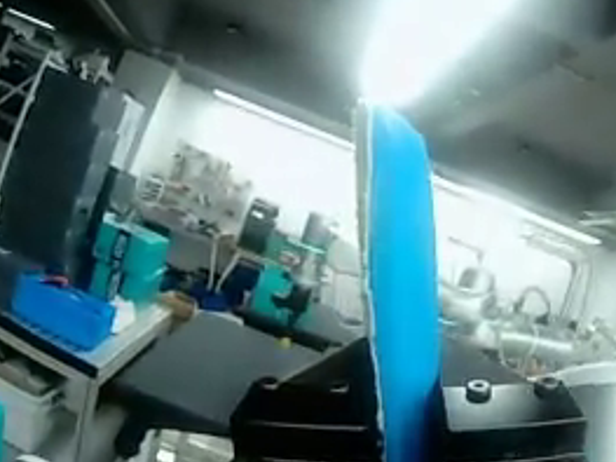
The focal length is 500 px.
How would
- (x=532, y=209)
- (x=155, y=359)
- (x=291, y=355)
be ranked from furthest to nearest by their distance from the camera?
(x=532, y=209), (x=291, y=355), (x=155, y=359)

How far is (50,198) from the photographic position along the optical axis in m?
1.68

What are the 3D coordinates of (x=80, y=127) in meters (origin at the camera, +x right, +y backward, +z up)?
(-0.864, -1.691, 0.345)

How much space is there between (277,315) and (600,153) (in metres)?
2.59

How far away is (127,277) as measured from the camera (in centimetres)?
189.0

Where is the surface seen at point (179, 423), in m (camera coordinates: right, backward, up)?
(-0.358, -1.233, -0.518)

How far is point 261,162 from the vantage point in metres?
4.69

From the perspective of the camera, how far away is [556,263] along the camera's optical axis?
4406 millimetres

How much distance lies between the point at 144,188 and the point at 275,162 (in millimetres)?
1316

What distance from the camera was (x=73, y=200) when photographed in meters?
1.68

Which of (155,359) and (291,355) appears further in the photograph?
(291,355)

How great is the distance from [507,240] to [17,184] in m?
4.08

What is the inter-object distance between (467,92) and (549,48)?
82.2 cm

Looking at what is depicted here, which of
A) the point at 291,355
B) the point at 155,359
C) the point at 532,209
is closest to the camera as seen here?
the point at 155,359

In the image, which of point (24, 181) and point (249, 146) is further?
point (249, 146)

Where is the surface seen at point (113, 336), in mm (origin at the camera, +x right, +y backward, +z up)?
(-656, -1549, -365)

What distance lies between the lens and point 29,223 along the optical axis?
1.67 m

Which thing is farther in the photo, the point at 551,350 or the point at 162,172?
the point at 162,172

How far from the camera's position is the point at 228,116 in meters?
4.69

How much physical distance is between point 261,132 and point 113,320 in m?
3.32

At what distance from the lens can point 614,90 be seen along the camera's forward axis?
2383mm

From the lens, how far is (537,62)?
247.1 centimetres

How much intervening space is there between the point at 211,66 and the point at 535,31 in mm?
2912
